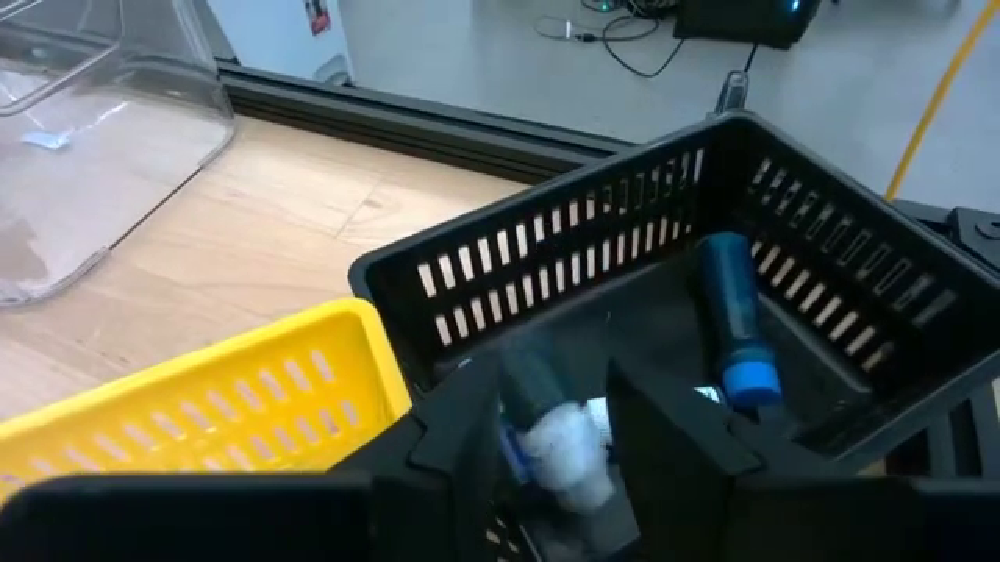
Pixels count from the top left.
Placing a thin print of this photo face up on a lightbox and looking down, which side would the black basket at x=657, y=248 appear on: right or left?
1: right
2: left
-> 1
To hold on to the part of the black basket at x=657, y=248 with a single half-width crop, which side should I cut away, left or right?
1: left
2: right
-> 1
